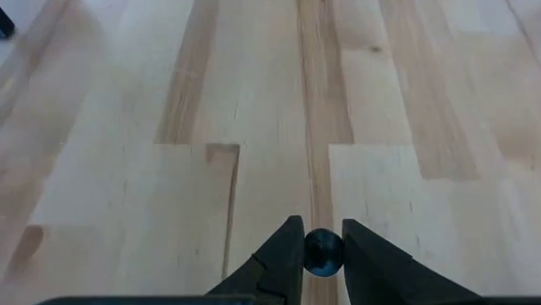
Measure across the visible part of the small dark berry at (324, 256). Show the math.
True size ≈ 1.5 cm
Opposite edges: (324, 229), (324, 277)
Apparent size = 277 − 229 = 48 px
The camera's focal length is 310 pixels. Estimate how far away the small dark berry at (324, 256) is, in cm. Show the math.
Distance from the camera = focal length × true size / apparent size = 310 × 1.5 / 48 = 9.7 cm
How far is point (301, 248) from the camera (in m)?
0.086
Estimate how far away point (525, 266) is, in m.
0.127
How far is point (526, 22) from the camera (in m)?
0.212
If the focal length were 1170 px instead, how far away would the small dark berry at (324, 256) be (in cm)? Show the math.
Distance from the camera = focal length × true size / apparent size = 1170 × 1.5 / 48 = 36.6 cm
